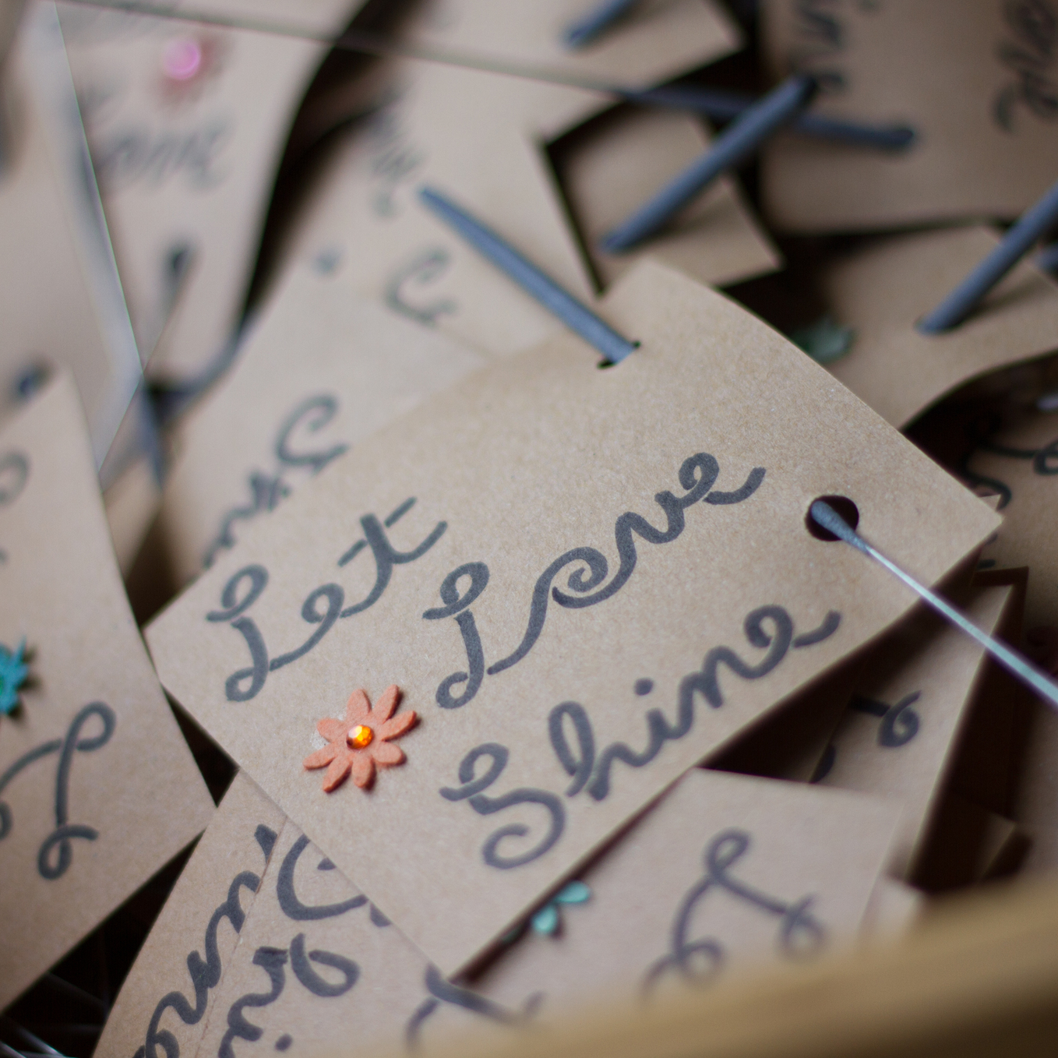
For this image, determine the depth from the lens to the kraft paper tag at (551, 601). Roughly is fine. About 21 centimetres.
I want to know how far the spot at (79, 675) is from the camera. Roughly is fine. About 23 centimetres.
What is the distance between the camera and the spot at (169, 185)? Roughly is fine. About 30 centimetres.
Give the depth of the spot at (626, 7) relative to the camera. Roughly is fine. About 27 centimetres.
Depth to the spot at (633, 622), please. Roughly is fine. About 20 centimetres.
